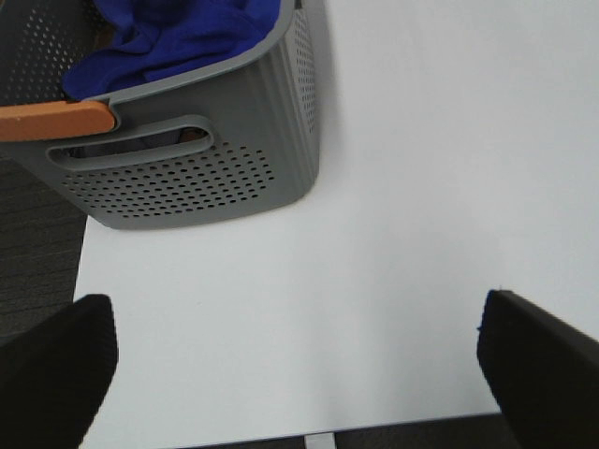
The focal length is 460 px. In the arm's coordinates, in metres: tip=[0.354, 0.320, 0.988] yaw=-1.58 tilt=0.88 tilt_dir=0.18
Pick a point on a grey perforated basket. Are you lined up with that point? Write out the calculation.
Grey perforated basket: pixel (197, 178)
Going straight down, the gripper lands at: (364, 411)
Offset right in the picture: about -0.119 m
Offset up in the picture: about 0.165 m
Picture right, in the arm's axes = (cos(yaw), sin(yaw)) = (cos(-1.58), sin(-1.58)) = (-0.009, -1.000)
Picture up, in the arm's axes = (-sin(yaw), cos(yaw)) = (1.000, -0.009)
Move = offset right * picture right + offset up * picture up = -0.119 * (-0.009, -1.000) + 0.165 * (1.000, -0.009) = (0.166, 0.118) m
Goal = tip + move = (0.354, 0.320) + (0.166, 0.118) = (0.520, 0.438) m
Distance to move = sqrt(0.166^2 + 0.118^2) = 0.204 m
Lined up (within 0.02 m)? 0.204 >= 0.02, so no
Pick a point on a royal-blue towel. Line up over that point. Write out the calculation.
Royal-blue towel: pixel (178, 38)
Going straight down, the gripper lands at: (364, 411)
Offset right in the picture: about -0.165 m
Offset up in the picture: about 0.347 m
Picture right, in the arm's axes = (cos(yaw), sin(yaw)) = (cos(-1.58), sin(-1.58)) = (-0.009, -1.000)
Picture up, in the arm's axes = (-sin(yaw), cos(yaw)) = (1.000, -0.009)
Move = offset right * picture right + offset up * picture up = -0.165 * (-0.009, -1.000) + 0.347 * (1.000, -0.009) = (0.348, 0.162) m
Goal = tip + move = (0.354, 0.320) + (0.348, 0.162) = (0.702, 0.482) m
Distance to move = sqrt(0.348^2 + 0.162^2) = 0.384 m
Lined up already (within 0.02 m)? 0.384 >= 0.02, so no
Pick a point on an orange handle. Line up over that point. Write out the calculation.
Orange handle: pixel (55, 120)
Going straight down, the gripper lands at: (364, 411)
Offset right in the picture: about -0.168 m
Offset up in the picture: about 0.152 m
Picture right, in the arm's axes = (cos(yaw), sin(yaw)) = (cos(-1.58), sin(-1.58)) = (-0.009, -1.000)
Picture up, in the arm's axes = (-sin(yaw), cos(yaw)) = (1.000, -0.009)
Move = offset right * picture right + offset up * picture up = -0.168 * (-0.009, -1.000) + 0.152 * (1.000, -0.009) = (0.154, 0.167) m
Goal = tip + move = (0.354, 0.320) + (0.154, 0.167) = (0.508, 0.487) m
Distance to move = sqrt(0.154^2 + 0.167^2) = 0.227 m
Lined up already (within 0.02 m)? 0.227 >= 0.02, so no
